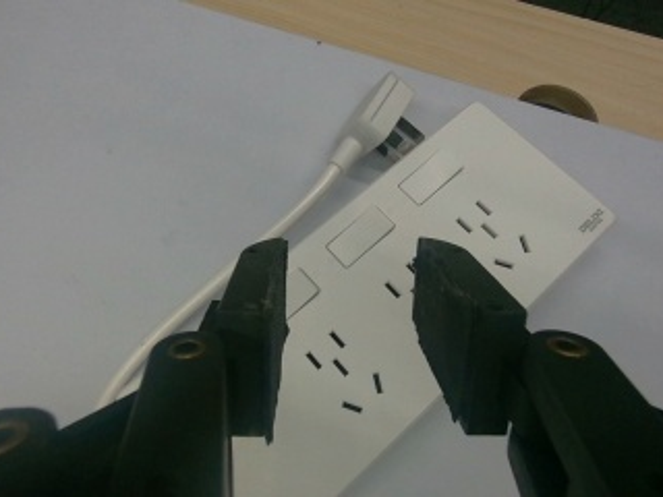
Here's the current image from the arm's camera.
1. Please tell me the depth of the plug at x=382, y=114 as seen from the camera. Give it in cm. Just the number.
20.6
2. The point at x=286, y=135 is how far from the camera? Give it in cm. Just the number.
24.2
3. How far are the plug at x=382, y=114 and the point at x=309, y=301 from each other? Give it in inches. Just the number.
3.6
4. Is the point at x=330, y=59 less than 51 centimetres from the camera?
yep
